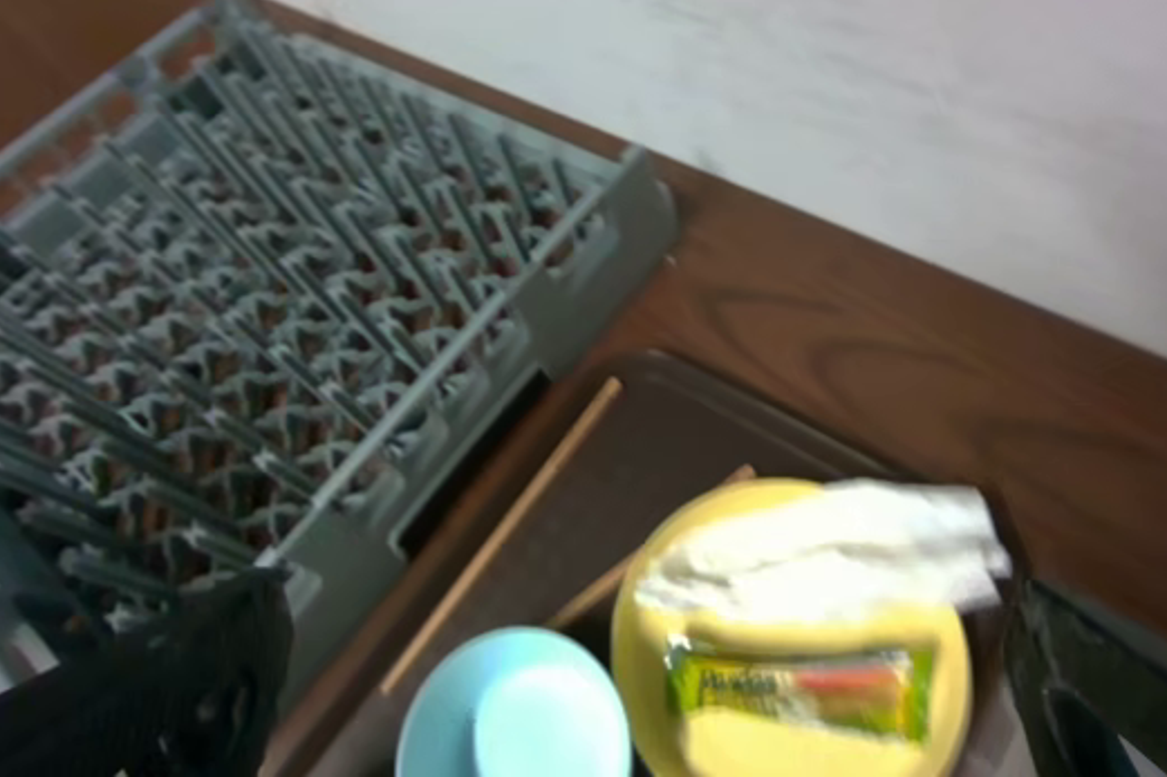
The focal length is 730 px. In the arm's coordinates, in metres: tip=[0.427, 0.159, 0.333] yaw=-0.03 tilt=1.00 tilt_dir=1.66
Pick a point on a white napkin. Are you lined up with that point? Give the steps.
White napkin: pixel (872, 545)
Going straight down, the gripper lands at: (755, 775)
Offset right in the image ≈ 0.072 m
Offset up in the image ≈ 0.107 m
Image right, in the arm's axes = (cos(yaw), sin(yaw)) = (cos(-0.03), sin(-0.03)) = (1.000, -0.030)
Image up, in the arm's axes = (-sin(yaw), cos(yaw)) = (0.030, 1.000)
Move = offset right × image right + offset up × image up = 0.072 × (1.000, -0.030) + 0.107 × (0.030, 1.000) = (0.075, 0.105) m
Goal = tip + move = (0.427, 0.159) + (0.075, 0.105) = (0.502, 0.264) m
Distance to move = √(0.075² + 0.105²) = 0.129 m
Lined up (within 0.02 m)? 0.129 ≥ 0.02, so no
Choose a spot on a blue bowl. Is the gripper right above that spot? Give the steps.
Blue bowl: pixel (518, 713)
Going straight down, the gripper lands at: (755, 775)
Offset right in the image ≈ -0.128 m
Offset up in the image ≈ 0.030 m
Image right, in the arm's axes = (cos(yaw), sin(yaw)) = (cos(-0.03), sin(-0.03)) = (1.000, -0.030)
Image up, in the arm's axes = (-sin(yaw), cos(yaw)) = (0.030, 1.000)
Move = offset right × image right + offset up × image up = -0.128 × (1.000, -0.030) + 0.030 × (0.030, 1.000) = (-0.127, 0.034) m
Goal = tip + move = (0.427, 0.159) + (-0.127, 0.034) = (0.300, 0.193) m
Distance to move = √((-0.127)² + 0.034²) = 0.131 m
Lined up (within 0.02 m)? 0.131 ≥ 0.02, so no
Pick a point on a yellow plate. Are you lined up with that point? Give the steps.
Yellow plate: pixel (641, 628)
Going straight down, the gripper lands at: (755, 775)
Offset right in the image ≈ -0.058 m
Offset up in the image ≈ 0.073 m
Image right, in the arm's axes = (cos(yaw), sin(yaw)) = (cos(-0.03), sin(-0.03)) = (1.000, -0.030)
Image up, in the arm's axes = (-sin(yaw), cos(yaw)) = (0.030, 1.000)
Move = offset right × image right + offset up × image up = -0.058 × (1.000, -0.030) + 0.073 × (0.030, 1.000) = (-0.056, 0.075) m
Goal = tip + move = (0.427, 0.159) + (-0.056, 0.075) = (0.371, 0.234) m
Distance to move = √((-0.056)² + 0.075²) = 0.094 m
Lined up (within 0.02 m)? 0.094 ≥ 0.02, so no
